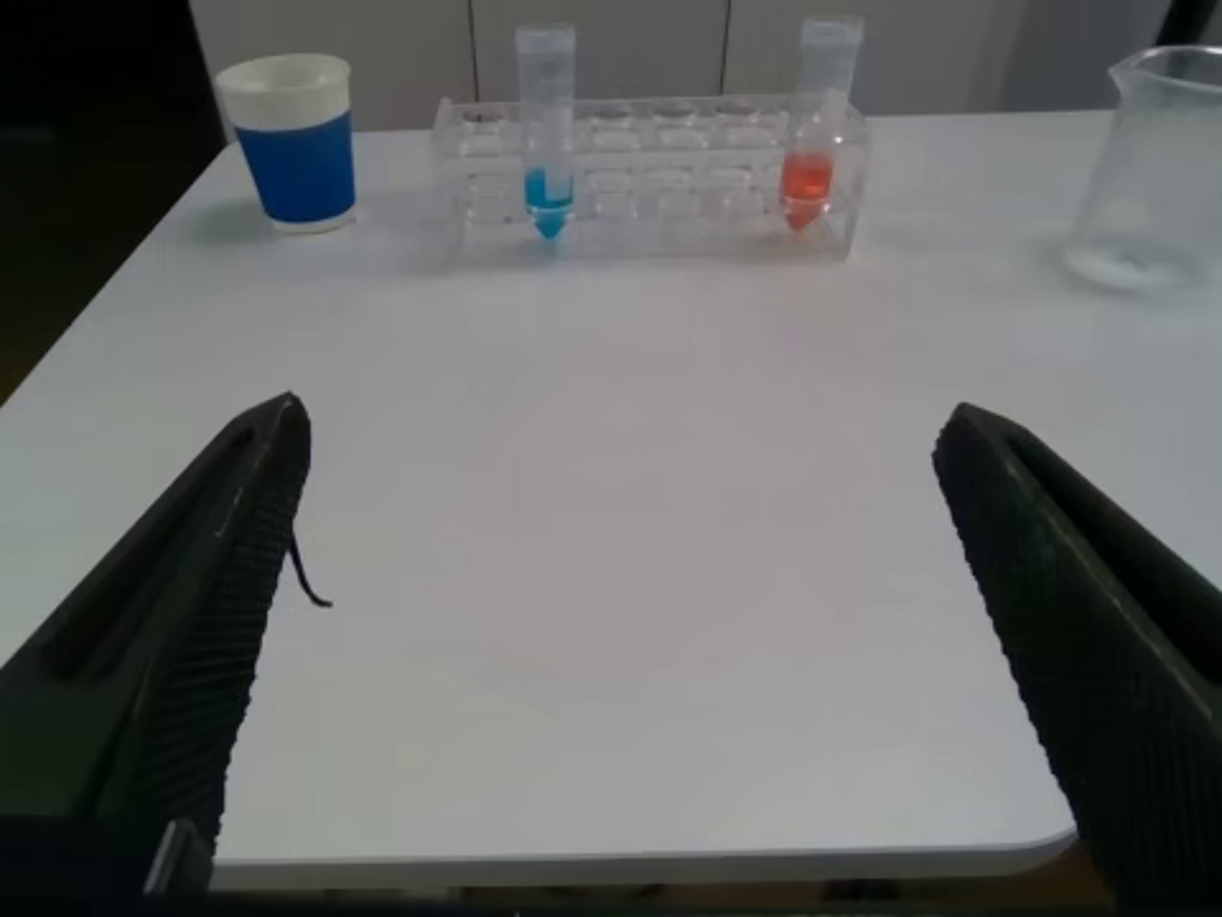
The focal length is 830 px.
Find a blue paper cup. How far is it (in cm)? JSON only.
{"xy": [286, 92], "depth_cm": 46.0}
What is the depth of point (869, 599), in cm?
28.6
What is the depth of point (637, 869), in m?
0.222
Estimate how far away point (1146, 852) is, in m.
0.069
